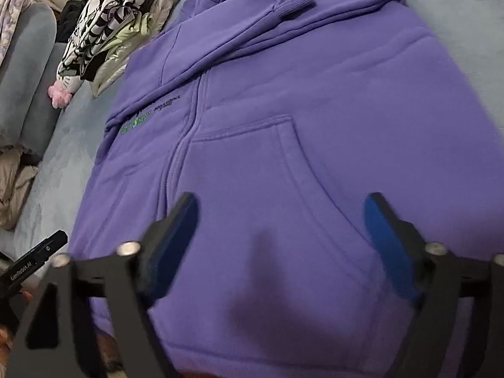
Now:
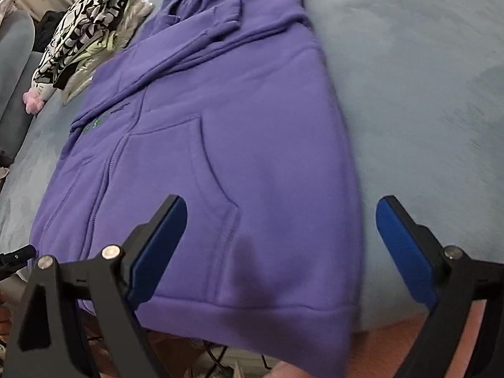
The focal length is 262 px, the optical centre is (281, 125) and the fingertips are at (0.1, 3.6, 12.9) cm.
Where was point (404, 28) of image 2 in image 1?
out of view
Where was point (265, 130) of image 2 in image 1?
[399, 142]
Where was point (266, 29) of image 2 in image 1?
[355, 7]
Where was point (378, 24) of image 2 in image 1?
[485, 11]
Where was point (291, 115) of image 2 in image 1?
[430, 122]
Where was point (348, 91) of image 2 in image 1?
[481, 92]
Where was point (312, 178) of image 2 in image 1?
[472, 200]
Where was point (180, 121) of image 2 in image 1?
[261, 125]
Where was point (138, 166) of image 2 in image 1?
[210, 187]
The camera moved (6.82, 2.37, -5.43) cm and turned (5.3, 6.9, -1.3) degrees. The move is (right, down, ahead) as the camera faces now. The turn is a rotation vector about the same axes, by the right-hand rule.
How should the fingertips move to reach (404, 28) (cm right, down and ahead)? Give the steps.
Same point in image 1: out of view, so can't triangulate
Depth by eye ≈ 24.1 cm
Right of the camera ≈ 13.0 cm
Down from the camera ≈ -10.2 cm
Offset = (right, down, depth) - fingertips = (13.0, -10.2, 24.1) - (0.1, 3.6, 12.9) = (12.9, -13.8, 11.2) cm
If I closed now, would that point be between the fingertips? no
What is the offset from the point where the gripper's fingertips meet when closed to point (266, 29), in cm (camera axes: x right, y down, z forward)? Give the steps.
Same point in image 1: (355, 7)
Lens distortion: too large to triangulate
Depth by eye ≈ 32.1 cm
Right of the camera ≈ -1.9 cm
Down from the camera ≈ -12.4 cm
Offset = (right, down, depth) - fingertips = (-1.9, -12.4, 32.1) - (0.1, 3.6, 12.9) = (-2.0, -16.0, 19.2) cm
If I closed now, would that point be between the fingertips? no
